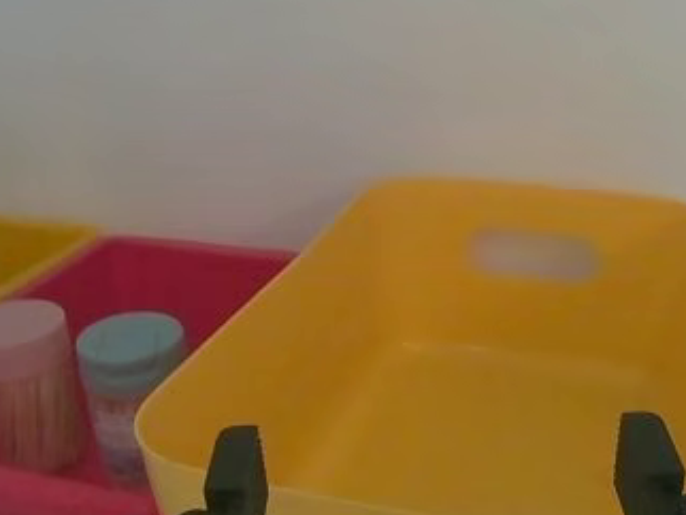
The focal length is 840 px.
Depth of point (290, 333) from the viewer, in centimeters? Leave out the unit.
39.6
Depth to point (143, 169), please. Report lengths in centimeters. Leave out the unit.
60.7
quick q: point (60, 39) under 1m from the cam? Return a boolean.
true
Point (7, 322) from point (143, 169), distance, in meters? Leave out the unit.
0.209
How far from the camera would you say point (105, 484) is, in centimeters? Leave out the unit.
43.4
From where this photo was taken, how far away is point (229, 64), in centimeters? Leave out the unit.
55.1
